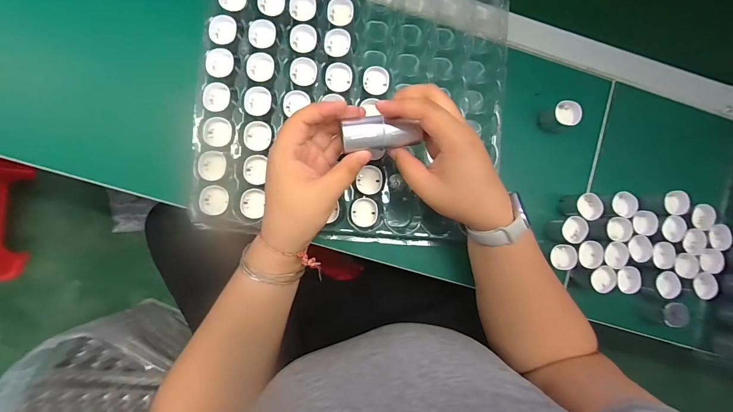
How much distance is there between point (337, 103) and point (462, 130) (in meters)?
0.106

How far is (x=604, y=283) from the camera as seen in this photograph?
0.400 metres

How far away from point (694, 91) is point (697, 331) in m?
0.315

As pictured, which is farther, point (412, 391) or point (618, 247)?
point (618, 247)

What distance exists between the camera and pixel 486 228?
31.4 cm

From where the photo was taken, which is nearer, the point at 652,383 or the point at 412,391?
the point at 412,391

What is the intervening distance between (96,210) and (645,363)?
132.3 centimetres

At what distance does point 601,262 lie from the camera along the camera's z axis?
0.397 metres

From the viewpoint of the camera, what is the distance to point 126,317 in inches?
34.83

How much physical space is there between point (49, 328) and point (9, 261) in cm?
23.0

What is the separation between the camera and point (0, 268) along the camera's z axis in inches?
39.17

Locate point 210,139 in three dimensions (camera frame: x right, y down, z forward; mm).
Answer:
(-163, -69, 369)

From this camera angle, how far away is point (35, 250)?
1031 mm

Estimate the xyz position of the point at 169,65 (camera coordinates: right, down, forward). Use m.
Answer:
(-0.322, -0.229, 0.575)

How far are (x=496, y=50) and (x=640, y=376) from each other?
1.636 feet

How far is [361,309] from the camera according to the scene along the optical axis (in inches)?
20.77

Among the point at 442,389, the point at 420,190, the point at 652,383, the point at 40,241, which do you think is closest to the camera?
the point at 442,389

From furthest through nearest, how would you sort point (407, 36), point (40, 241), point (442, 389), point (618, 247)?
point (40, 241) → point (407, 36) → point (618, 247) → point (442, 389)

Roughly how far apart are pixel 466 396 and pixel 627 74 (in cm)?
50.5

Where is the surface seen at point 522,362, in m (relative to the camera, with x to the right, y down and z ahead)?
(0.159, 0.160, 0.360)

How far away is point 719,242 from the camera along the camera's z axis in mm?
414

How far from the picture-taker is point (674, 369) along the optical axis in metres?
0.459

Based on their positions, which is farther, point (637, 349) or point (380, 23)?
point (637, 349)
